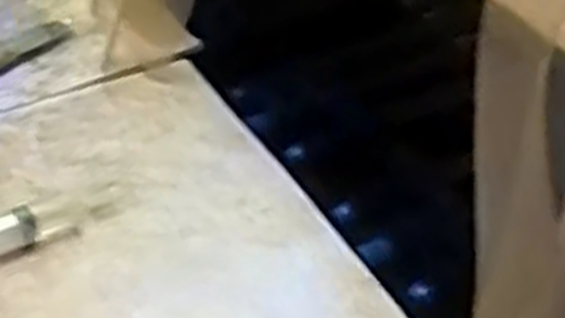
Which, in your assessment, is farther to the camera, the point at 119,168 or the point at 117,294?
the point at 119,168

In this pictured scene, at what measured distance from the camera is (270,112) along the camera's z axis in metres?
0.76

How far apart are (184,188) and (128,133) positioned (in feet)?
0.18

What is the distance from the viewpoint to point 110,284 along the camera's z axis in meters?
0.57

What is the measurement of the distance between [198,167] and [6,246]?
0.419 feet

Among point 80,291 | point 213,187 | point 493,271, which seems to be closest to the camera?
point 493,271

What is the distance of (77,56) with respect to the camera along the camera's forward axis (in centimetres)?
71.0

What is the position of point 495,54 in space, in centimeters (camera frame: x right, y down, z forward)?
(8.5, -4.2, 44.1)

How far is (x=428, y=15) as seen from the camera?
0.84 metres

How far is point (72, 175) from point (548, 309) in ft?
0.94

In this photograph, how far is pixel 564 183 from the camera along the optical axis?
436mm

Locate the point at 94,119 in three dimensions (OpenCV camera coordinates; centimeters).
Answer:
(-11.9, -2.5, 66.8)

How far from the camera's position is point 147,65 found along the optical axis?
714mm

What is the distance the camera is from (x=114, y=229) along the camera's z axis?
604 millimetres

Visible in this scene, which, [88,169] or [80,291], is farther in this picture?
[88,169]

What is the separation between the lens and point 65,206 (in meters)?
0.59

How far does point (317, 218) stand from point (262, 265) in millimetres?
46

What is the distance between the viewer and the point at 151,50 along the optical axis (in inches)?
28.00

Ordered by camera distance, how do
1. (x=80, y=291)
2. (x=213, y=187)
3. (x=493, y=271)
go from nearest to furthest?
1. (x=493, y=271)
2. (x=80, y=291)
3. (x=213, y=187)

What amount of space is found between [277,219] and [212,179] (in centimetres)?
5.0

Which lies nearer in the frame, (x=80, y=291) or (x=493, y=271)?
(x=493, y=271)

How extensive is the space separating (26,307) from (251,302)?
11.7 cm

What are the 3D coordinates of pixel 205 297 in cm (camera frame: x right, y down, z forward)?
(-4.1, 7.3, 56.7)
